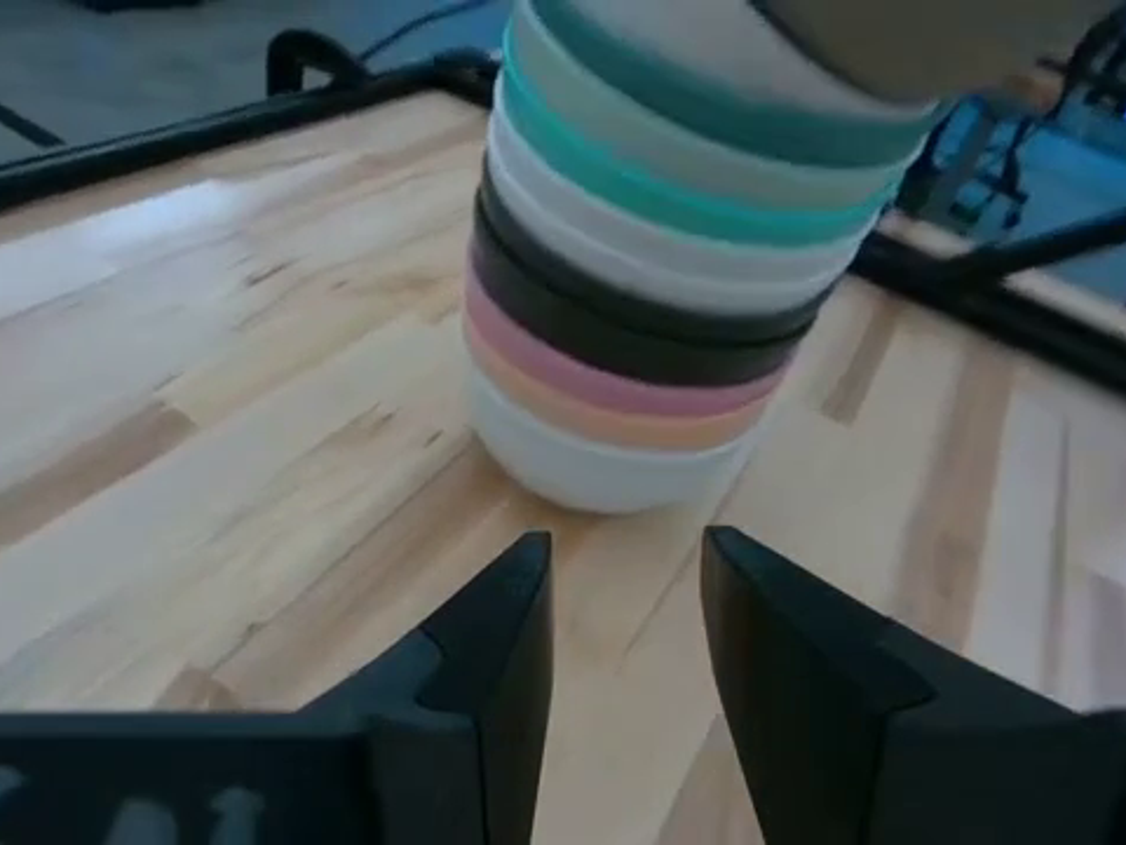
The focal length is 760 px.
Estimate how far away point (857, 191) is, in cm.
23.3
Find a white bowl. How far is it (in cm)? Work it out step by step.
Pixel: (700, 273)
Opposite edges: (490, 179), (831, 282)
Apparent size = sqrt((831 - 490)^2 + (282 - 179)^2) = 356 px
Real size: about 12.6 cm
Depth = focal length * real size / apparent size = 760 * 12.6 / 356 = 26.9 cm
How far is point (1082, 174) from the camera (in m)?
3.423
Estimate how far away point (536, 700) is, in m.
0.083
